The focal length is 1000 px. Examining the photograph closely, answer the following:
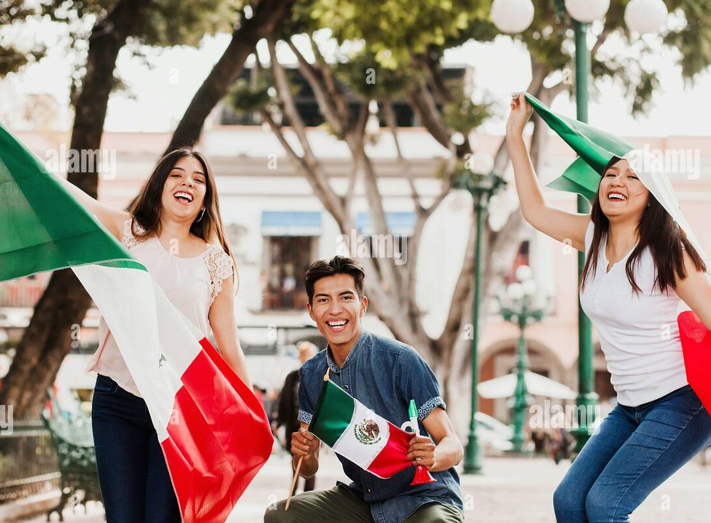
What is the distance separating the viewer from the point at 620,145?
13.5 feet

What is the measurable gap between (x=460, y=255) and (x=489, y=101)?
13588 mm

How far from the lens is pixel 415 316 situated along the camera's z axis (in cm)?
1661

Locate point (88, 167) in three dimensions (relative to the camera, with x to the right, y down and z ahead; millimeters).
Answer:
(-2774, -975, 10477)

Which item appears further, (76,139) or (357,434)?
(76,139)

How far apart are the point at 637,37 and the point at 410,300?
5.45 m

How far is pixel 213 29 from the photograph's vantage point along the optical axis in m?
15.0

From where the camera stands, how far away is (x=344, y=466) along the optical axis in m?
3.83

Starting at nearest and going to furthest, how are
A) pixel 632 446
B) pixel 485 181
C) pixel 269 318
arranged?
pixel 632 446, pixel 485 181, pixel 269 318

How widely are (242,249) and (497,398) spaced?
897 centimetres

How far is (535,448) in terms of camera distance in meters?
24.2

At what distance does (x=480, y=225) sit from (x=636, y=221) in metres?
12.3

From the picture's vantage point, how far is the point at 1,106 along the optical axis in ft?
52.3

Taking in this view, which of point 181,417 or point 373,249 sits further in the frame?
point 373,249

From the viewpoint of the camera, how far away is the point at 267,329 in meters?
27.7

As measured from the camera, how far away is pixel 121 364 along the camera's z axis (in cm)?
366

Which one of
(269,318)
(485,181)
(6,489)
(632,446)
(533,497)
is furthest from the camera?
(269,318)

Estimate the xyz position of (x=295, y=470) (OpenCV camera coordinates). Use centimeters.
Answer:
(-21, 74, 353)

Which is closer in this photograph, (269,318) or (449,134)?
(449,134)

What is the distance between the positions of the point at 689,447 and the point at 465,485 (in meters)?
11.3

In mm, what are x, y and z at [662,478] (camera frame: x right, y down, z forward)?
(1075, 758, 3483)

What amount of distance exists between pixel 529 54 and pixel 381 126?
10965mm

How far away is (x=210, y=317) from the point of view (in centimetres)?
386
